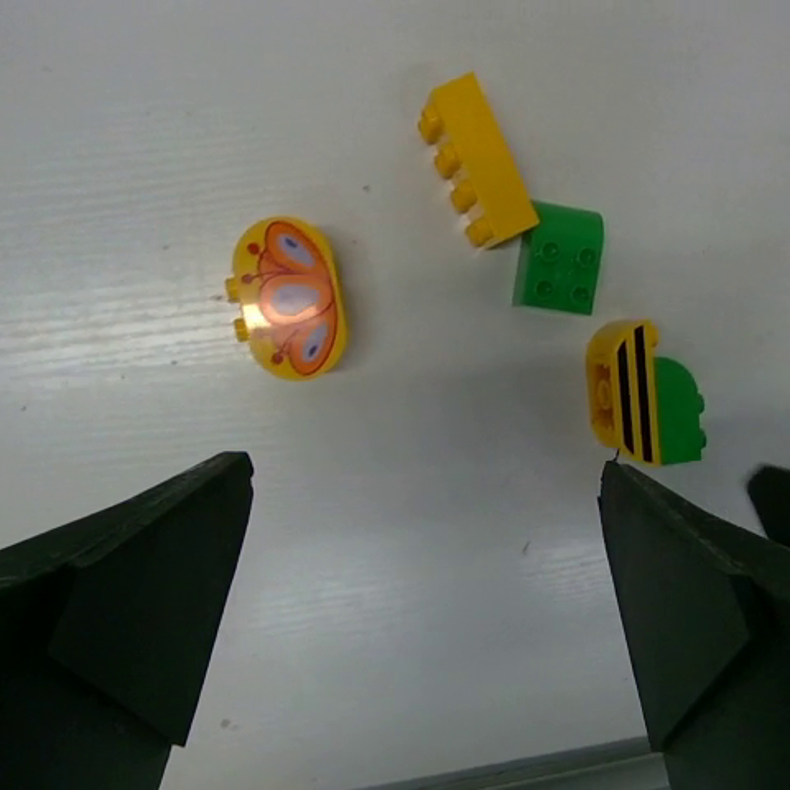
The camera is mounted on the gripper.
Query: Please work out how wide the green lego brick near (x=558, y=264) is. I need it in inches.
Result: It measures about 1.3 in.
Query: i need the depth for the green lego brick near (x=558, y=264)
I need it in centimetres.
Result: Around 27.1 cm.
